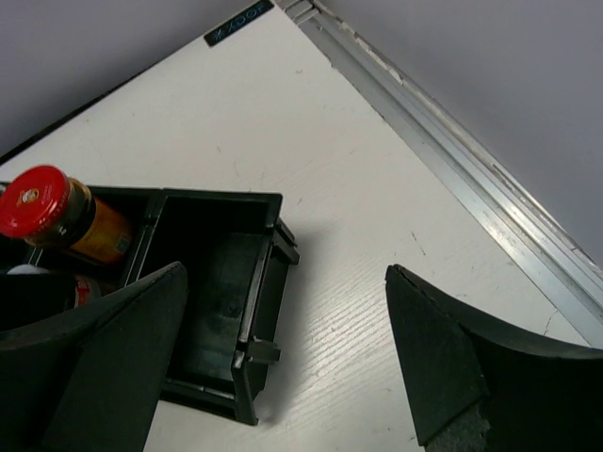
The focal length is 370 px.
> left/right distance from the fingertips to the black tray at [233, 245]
Left 66 mm
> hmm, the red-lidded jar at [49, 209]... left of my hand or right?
Left
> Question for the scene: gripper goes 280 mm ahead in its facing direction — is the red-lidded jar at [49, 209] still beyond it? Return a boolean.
False
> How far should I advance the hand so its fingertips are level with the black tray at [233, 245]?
149 mm
